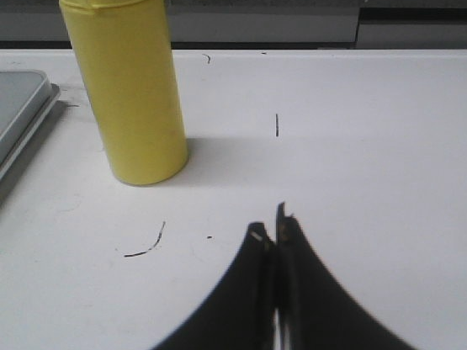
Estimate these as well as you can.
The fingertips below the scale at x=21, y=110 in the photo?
Yes.
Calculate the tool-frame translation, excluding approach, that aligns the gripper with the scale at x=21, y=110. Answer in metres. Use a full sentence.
The alignment correction needed for the scale at x=21, y=110 in the gripper frame is 0.21 metres to the left and 0.03 metres down.
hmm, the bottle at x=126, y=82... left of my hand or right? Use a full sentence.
To reach the bottle at x=126, y=82, the hand has to go left.
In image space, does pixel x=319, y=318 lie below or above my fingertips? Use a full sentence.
Pixel x=319, y=318 appears below the fingertips in the image.
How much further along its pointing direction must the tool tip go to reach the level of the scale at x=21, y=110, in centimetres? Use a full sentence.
The forward distance from the fingertips along the gripper's pointing direction to the scale at x=21, y=110 is 23 centimetres.
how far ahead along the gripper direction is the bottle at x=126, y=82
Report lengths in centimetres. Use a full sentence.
For the fingertips to be even with the bottle at x=126, y=82, the arm must advance 17 centimetres.
